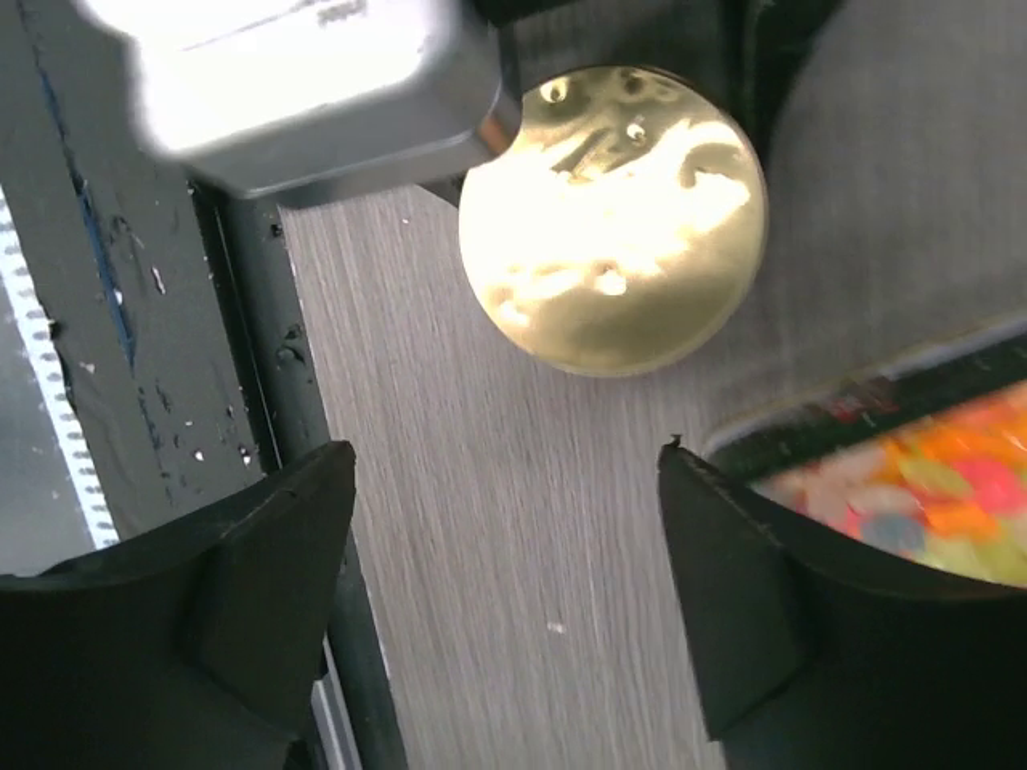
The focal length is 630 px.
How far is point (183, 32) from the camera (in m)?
0.06
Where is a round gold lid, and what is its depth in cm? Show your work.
Pixel: (615, 228)
Edges: (522, 346), (706, 101)
Size in the image = √((706 − 522)² + (346 − 101)²) = 306 px
Actual size ≈ 7.8 cm
Depth = focal length × actual size / size in the image = 630 × 7.8 / 306 = 16.1 cm
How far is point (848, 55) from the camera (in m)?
0.20
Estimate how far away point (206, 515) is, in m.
0.10
